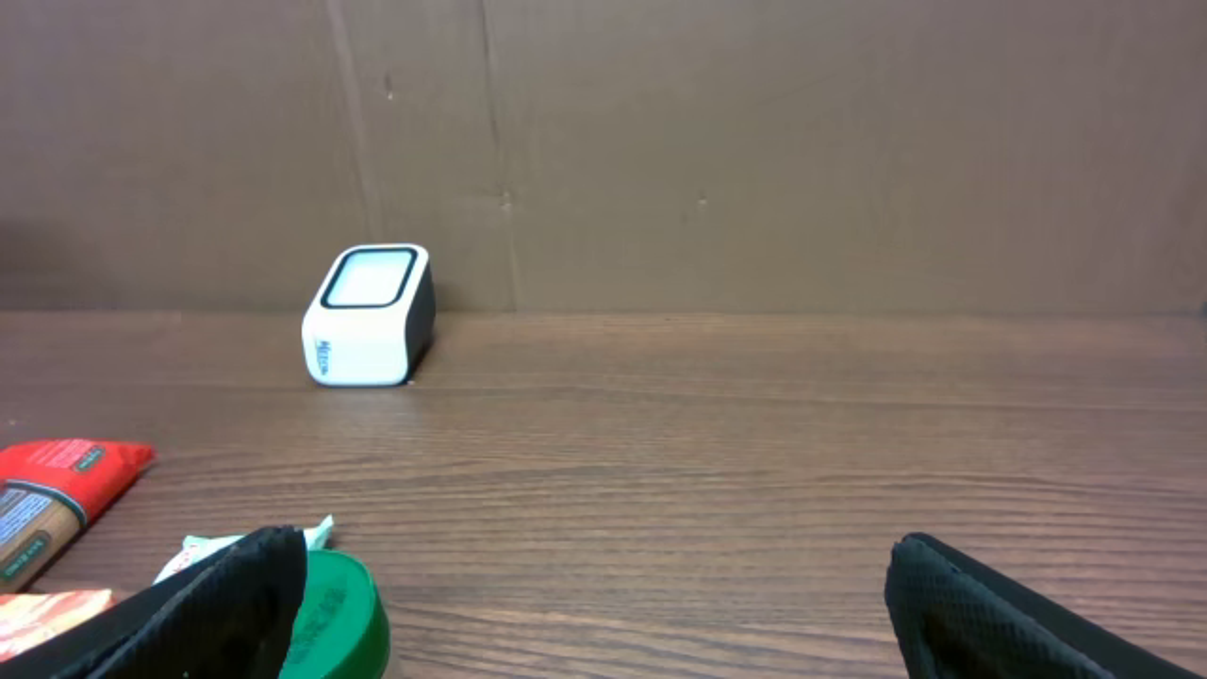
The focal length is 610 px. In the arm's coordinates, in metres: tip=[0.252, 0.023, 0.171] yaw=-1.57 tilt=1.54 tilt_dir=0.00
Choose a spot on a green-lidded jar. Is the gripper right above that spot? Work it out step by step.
Green-lidded jar: at (342, 625)
Spot straight below the gripper: below the image
Error right in the image ≈ -0.092 m
Error up in the image ≈ 0.071 m
Image right, in the arm's axes = (cos(yaw), sin(yaw)) = (cos(-1.57), sin(-1.57)) = (0.001, -1.000)
Image up, in the arm's axes = (-sin(yaw), cos(yaw)) = (1.000, 0.001)
Move = error right × image right + error up × image up = -0.092 × (0.001, -1.000) + 0.071 × (1.000, 0.001) = (0.071, 0.092) m
Goal = tip + move = (0.252, 0.023) + (0.071, 0.092) = (0.323, 0.115) m
Length of the move = √(0.071² + 0.092²) = 0.116 m
Lined up (within 0.02 m)? 0.116 ≥ 0.02, so no
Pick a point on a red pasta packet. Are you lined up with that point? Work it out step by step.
Red pasta packet: at (68, 474)
Spot straight below the gripper: below the image
Error right in the image ≈ -0.335 m
Error up in the image ≈ 0.223 m
Image right, in the arm's axes = (cos(yaw), sin(yaw)) = (cos(-1.57), sin(-1.57)) = (0.001, -1.000)
Image up, in the arm's axes = (-sin(yaw), cos(yaw)) = (1.000, 0.001)
Move = error right × image right + error up × image up = -0.335 × (0.001, -1.000) + 0.223 × (1.000, 0.001) = (0.223, 0.335) m
Goal = tip + move = (0.252, 0.023) + (0.223, 0.335) = (0.475, 0.358) m
Length of the move = √(0.223² + 0.335²) = 0.402 m
Lined up (within 0.02 m)? 0.402 ≥ 0.02, so no
